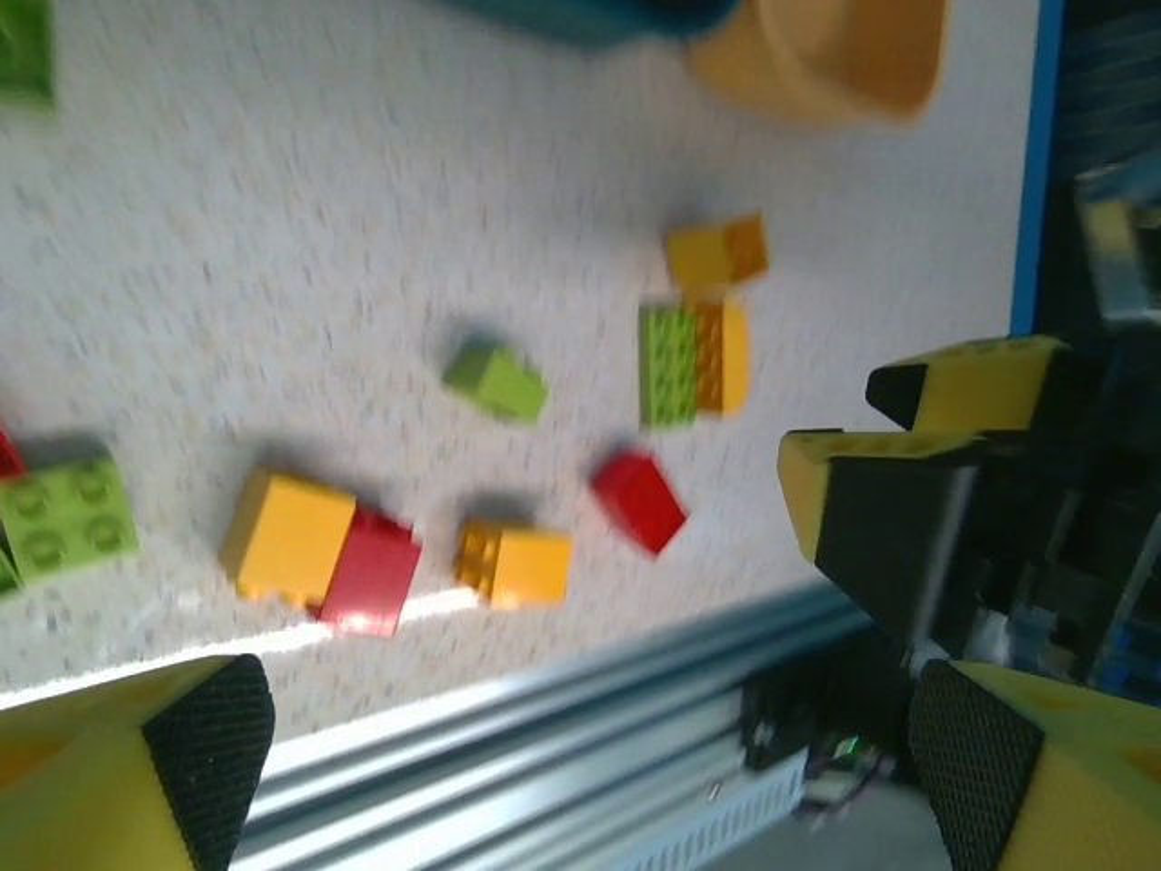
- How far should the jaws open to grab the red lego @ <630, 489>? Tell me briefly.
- 3.3cm
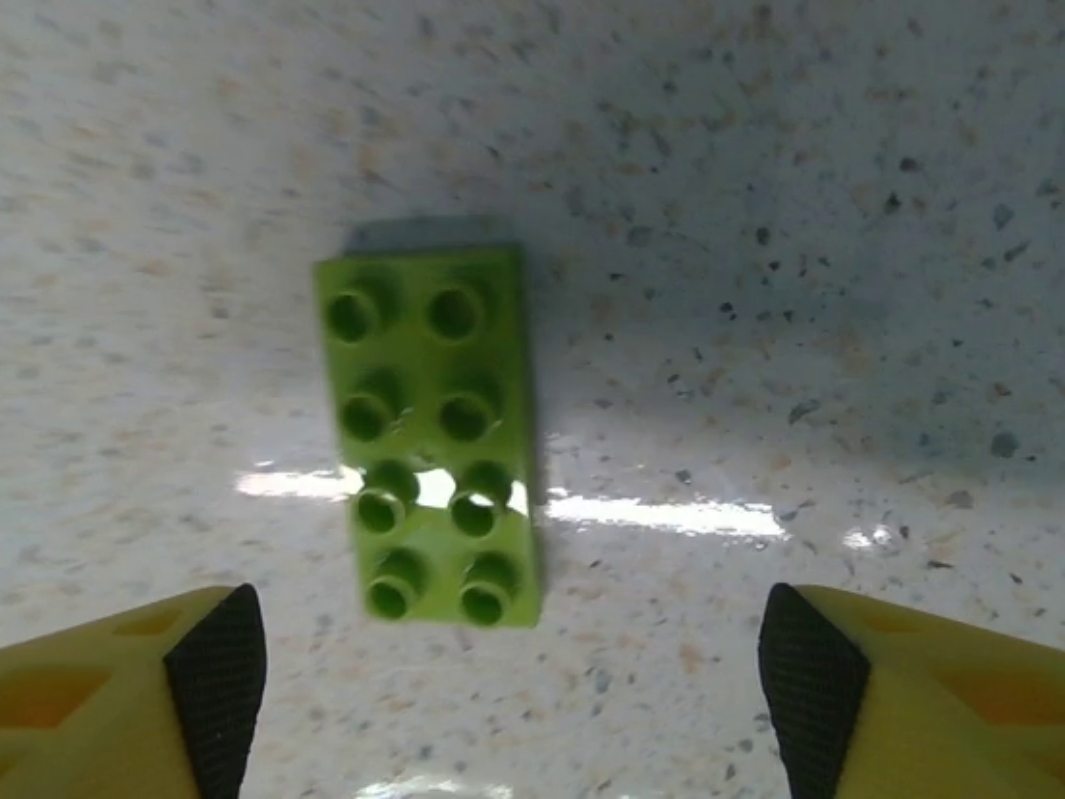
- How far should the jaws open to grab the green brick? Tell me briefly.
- 3.2cm
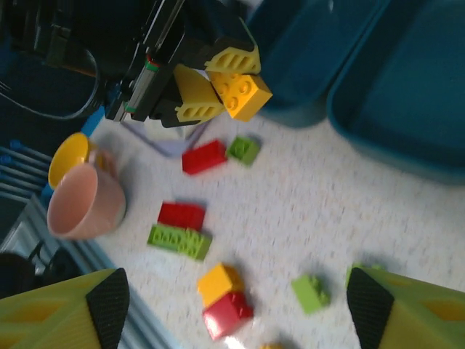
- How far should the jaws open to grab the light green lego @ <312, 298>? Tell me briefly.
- 2.6cm
